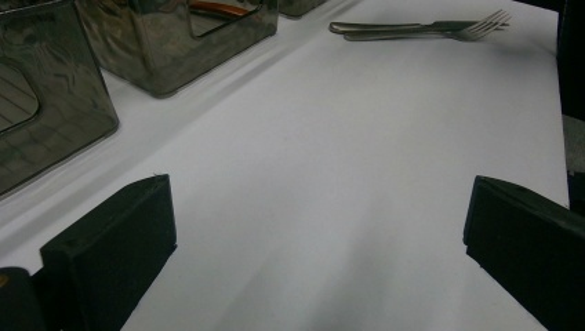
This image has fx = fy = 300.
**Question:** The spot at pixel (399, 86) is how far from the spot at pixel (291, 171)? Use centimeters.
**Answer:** I'd say 13.8 centimeters.

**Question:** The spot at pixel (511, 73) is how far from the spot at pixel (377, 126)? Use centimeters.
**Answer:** I'd say 18.2 centimeters.

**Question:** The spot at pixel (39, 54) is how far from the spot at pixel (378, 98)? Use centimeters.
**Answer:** I'd say 21.1 centimeters.

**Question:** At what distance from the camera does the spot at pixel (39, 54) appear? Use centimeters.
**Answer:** Around 13.3 centimeters.

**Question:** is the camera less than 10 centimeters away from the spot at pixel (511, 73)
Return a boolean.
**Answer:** false

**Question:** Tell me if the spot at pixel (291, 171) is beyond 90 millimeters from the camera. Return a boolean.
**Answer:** true

